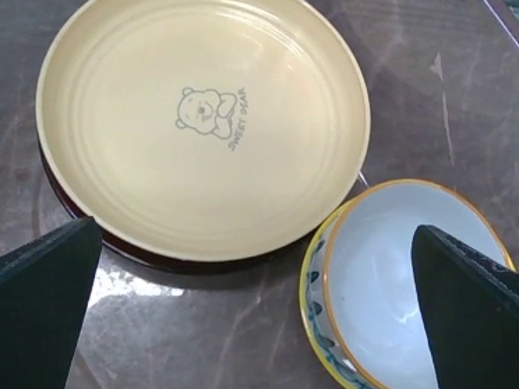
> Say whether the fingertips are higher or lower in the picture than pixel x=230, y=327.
higher
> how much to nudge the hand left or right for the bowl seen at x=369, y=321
53 mm right
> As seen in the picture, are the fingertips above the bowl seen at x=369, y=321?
yes
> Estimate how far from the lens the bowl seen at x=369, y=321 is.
276 mm
